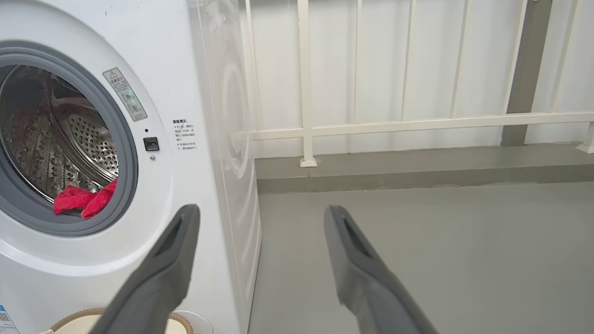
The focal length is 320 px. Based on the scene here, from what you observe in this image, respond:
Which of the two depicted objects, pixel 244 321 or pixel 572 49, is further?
pixel 572 49

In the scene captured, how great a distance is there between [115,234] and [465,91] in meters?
1.348

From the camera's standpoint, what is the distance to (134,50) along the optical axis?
0.395m

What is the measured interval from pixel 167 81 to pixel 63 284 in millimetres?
457

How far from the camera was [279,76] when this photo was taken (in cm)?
124.0

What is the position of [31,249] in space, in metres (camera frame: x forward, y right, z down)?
(0.536, -0.508, 0.161)

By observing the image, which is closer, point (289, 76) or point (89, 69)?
point (89, 69)

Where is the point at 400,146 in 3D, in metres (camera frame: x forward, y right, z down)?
(1.426, 0.437, -0.090)

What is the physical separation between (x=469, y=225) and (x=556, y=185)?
17.47 inches

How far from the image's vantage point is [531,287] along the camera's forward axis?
76.6 centimetres

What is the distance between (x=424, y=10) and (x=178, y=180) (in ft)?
3.754

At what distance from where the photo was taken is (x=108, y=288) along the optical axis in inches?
21.52

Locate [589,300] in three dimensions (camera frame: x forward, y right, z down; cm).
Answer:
(72.0, 60.9, 27.9)

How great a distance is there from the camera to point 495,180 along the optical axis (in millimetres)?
1248

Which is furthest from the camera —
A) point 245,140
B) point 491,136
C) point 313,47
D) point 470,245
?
point 491,136

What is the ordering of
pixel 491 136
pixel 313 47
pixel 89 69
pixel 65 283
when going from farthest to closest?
pixel 491 136 → pixel 313 47 → pixel 65 283 → pixel 89 69

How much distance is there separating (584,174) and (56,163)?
1.692m

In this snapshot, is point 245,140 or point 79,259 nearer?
point 79,259

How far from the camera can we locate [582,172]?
122.5 centimetres

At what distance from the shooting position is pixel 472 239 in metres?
0.947

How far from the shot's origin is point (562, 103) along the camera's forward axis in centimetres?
133.4

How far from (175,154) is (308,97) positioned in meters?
0.828

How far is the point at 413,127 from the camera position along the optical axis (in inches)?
50.91
